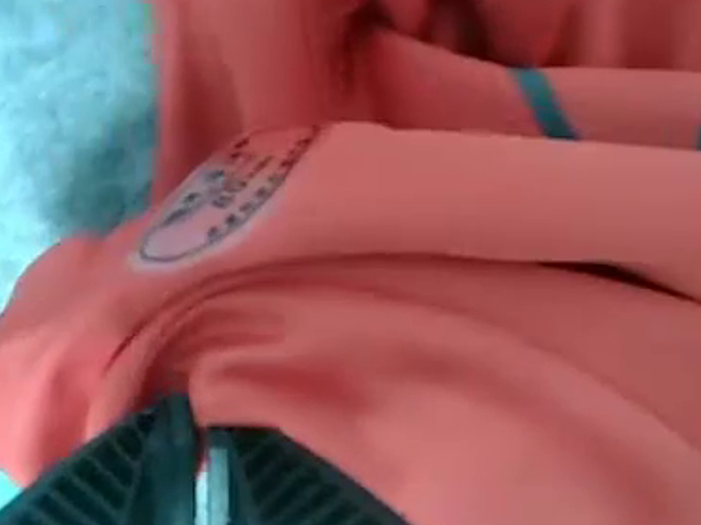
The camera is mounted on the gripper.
**depth from camera for pixel 146,486
Measure in cm. A rough figure will do. Reply in plain English.**
About 11 centimeters.

**Find the distance between pixel 72,199 and pixel 152,433. Measure in cm. A rough figure will do. Reply in plain English.**
Estimated: 6 centimeters.

**I'd like to know the distance between pixel 159,44 and pixel 57,63. Measure in cm. A rough figure will do. Reply in plain English.**
Somewhere around 2 centimeters.

**Tell me if pixel 159,44 is nearer to the camera than 40 centimeters. (yes/no)**
Yes

**Is pixel 152,433 nearer to the point the photo was taken from than pixel 57,63? (yes/no)**
Yes

**I need to know: is pixel 72,199 over 30 centimeters from the camera? (yes/no)**
No

